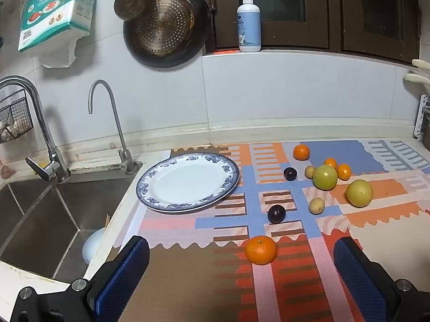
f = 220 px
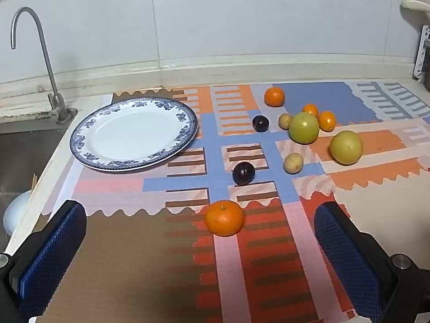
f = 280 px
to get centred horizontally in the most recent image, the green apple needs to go left.
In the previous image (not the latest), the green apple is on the right.
